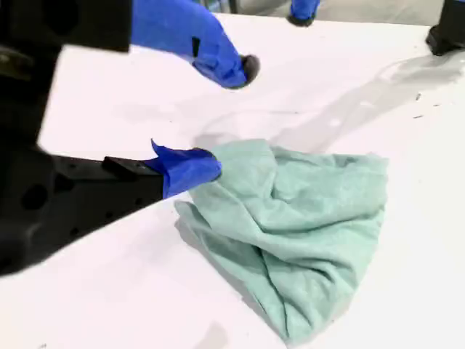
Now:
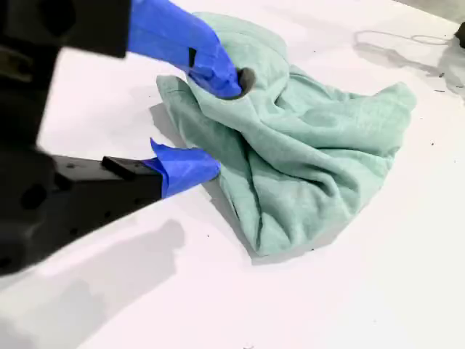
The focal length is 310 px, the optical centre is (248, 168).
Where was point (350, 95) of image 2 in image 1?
[335, 157]
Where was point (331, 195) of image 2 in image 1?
[333, 281]
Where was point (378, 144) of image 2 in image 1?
[365, 210]
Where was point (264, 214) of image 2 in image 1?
[285, 304]
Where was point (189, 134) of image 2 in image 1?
[211, 245]
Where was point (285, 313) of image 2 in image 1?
out of view
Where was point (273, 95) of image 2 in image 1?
[267, 191]
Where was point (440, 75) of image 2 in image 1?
[417, 98]
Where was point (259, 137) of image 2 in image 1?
[263, 243]
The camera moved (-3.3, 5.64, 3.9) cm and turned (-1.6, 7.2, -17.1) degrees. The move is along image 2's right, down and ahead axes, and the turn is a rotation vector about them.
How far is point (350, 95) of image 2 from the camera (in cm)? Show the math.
Same point in image 1: (335, 157)
Lens distortion: too large to triangulate
Depth ≈ 22.3 cm
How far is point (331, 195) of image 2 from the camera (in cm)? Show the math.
Same point in image 1: (333, 281)
Lens distortion: too large to triangulate
Depth ≈ 13.6 cm
